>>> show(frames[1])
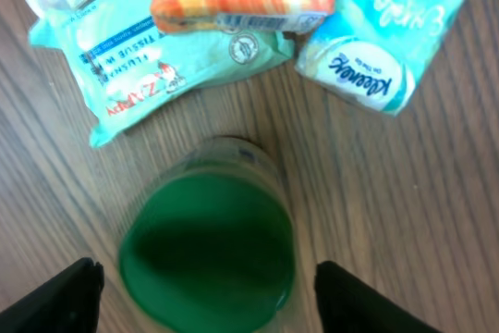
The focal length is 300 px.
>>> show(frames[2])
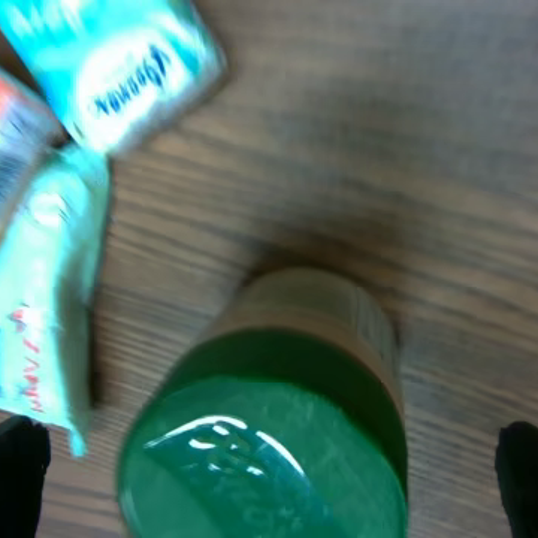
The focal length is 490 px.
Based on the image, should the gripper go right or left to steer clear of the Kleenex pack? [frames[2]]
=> right
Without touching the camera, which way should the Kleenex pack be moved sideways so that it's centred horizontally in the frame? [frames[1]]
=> left
